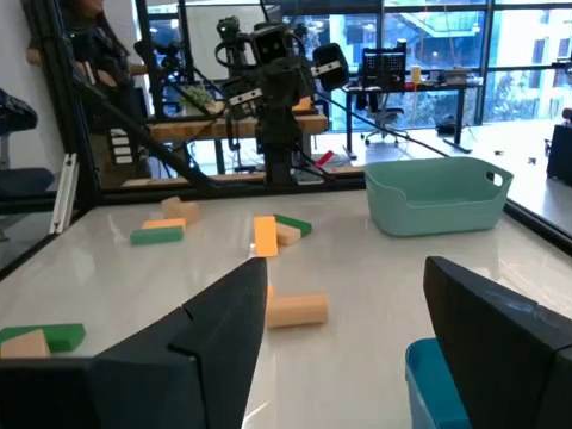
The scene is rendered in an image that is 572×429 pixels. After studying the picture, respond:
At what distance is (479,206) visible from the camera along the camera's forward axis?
512 mm

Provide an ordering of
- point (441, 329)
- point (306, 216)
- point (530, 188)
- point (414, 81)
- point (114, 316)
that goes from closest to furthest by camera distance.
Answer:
1. point (441, 329)
2. point (114, 316)
3. point (306, 216)
4. point (530, 188)
5. point (414, 81)

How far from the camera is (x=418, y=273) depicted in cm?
44.8

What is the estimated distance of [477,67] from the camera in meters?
3.876

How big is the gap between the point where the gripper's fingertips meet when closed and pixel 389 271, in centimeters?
37.0

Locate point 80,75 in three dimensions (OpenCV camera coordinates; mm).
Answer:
(-347, -236, 682)

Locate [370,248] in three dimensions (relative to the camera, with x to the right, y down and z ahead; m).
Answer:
(0.114, 0.046, 0.516)

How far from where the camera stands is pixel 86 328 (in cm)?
40.5

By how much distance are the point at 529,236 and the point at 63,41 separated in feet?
2.553

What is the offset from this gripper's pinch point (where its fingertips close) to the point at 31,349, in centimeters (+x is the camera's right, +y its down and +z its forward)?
(-22.7, 9.4, 22.6)

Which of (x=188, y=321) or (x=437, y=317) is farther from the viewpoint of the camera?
(x=437, y=317)

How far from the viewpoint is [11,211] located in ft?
2.480

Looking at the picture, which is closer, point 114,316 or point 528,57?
point 114,316

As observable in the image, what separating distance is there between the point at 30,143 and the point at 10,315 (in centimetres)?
277.6

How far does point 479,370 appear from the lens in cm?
7.8

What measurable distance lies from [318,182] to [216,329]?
2.289 feet

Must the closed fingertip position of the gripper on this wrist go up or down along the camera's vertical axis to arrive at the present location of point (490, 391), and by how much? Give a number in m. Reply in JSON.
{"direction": "down", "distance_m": 0.018}

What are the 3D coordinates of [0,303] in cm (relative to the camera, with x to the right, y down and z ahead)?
(-32.1, 10.0, 46.3)

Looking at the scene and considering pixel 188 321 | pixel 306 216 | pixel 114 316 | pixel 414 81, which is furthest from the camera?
pixel 414 81

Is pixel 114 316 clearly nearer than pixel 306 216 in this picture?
Yes

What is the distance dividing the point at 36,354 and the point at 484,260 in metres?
0.473

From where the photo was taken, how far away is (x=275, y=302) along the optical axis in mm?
376

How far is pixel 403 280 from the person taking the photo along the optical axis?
43.7 centimetres

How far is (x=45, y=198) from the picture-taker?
768mm

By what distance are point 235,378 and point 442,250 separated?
47.3cm

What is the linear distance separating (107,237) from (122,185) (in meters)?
0.259

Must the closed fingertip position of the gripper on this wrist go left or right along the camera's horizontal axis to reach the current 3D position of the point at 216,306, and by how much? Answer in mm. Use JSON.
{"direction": "left", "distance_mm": 32}
